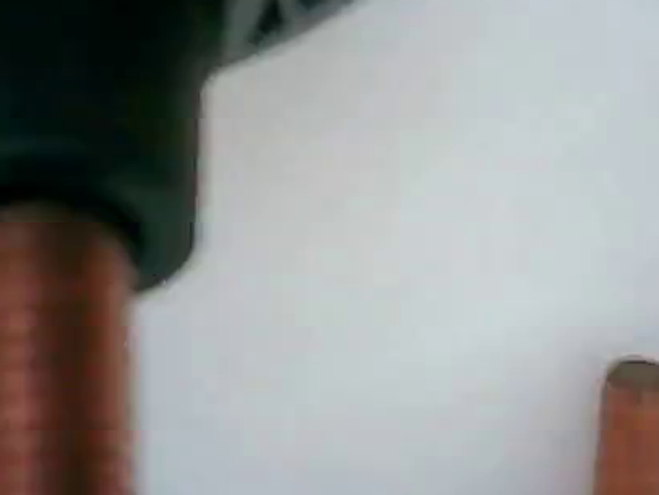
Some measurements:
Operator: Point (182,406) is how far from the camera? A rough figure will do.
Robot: approx. 20 cm
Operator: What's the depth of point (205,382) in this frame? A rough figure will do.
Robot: approx. 21 cm
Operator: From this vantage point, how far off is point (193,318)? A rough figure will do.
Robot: approx. 22 cm
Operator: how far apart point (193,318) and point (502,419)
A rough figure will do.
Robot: approx. 9 cm
